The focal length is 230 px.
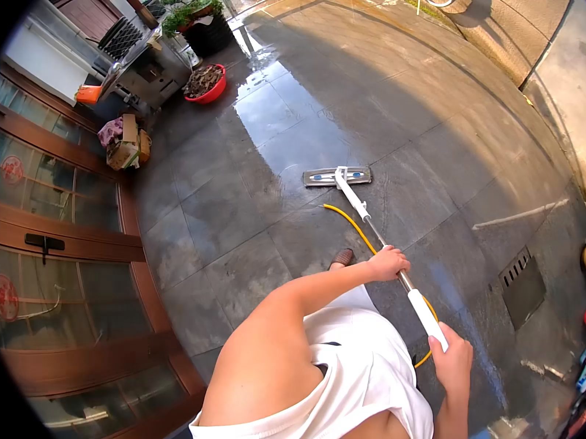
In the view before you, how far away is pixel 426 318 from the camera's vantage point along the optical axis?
0.376 meters

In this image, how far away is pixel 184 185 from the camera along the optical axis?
1760 millimetres

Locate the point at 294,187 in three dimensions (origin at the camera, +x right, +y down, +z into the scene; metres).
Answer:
(0.012, -0.216, 1.527)

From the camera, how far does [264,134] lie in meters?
1.679

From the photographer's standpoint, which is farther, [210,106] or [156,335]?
[210,106]

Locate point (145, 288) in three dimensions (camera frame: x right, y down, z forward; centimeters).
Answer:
(-123.4, 58.4, 151.0)

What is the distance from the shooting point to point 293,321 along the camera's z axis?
30.9cm

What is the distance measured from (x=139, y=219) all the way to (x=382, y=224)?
212.1cm

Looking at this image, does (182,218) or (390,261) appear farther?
(182,218)

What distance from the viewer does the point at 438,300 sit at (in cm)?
117.6

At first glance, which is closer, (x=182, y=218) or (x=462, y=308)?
(x=462, y=308)

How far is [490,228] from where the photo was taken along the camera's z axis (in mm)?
1138

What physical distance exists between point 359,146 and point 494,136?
116.2 centimetres

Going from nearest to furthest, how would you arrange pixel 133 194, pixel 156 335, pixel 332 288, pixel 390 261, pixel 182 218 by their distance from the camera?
pixel 332 288
pixel 390 261
pixel 156 335
pixel 182 218
pixel 133 194

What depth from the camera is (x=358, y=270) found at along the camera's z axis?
477 millimetres

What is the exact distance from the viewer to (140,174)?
188.6 cm

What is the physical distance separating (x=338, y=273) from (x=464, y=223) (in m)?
1.306

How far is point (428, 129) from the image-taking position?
137.0 cm

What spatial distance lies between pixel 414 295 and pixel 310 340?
0.254 meters

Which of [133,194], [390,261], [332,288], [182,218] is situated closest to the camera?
[332,288]

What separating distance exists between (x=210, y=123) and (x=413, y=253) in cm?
195.5

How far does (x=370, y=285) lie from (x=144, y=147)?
242.2 centimetres

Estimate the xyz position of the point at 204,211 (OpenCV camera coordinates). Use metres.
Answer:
(-0.704, -0.057, 1.681)
